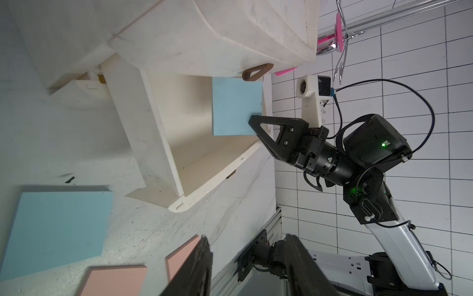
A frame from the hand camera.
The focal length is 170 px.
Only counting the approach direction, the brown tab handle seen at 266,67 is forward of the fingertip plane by 14.7 cm.
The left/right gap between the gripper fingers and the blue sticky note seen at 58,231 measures 21.1 cm to the left.
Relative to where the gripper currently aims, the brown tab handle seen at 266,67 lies 2.6 cm to the right and 8.0 cm up.
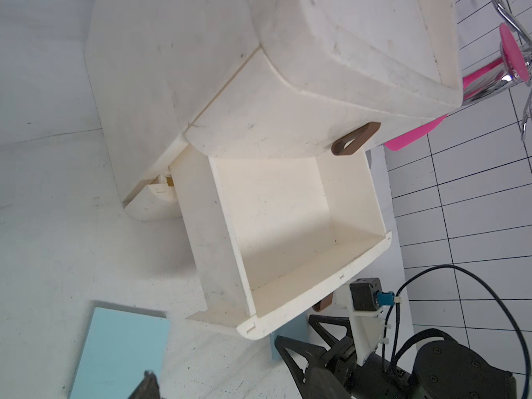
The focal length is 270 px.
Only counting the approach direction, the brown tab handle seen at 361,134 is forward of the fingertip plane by 16.2 cm.
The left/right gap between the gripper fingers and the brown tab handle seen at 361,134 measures 10.6 cm to the right.
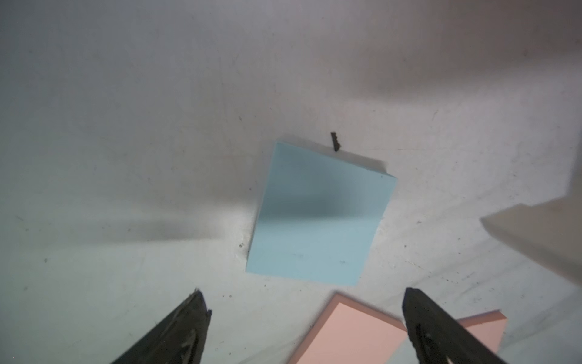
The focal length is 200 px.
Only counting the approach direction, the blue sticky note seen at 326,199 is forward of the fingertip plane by 4.7 cm.
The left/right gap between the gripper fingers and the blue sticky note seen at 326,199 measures 1.6 cm to the right.
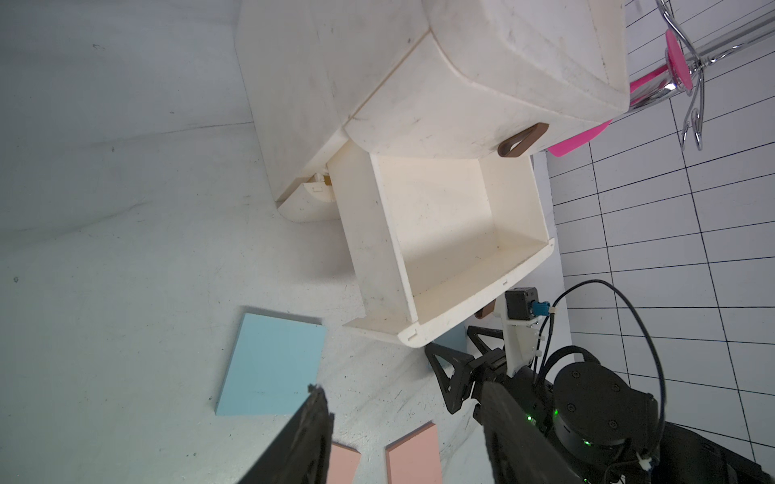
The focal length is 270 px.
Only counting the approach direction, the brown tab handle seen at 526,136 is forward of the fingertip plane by 16.3 cm.
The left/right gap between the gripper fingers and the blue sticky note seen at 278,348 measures 11.4 cm to the left.
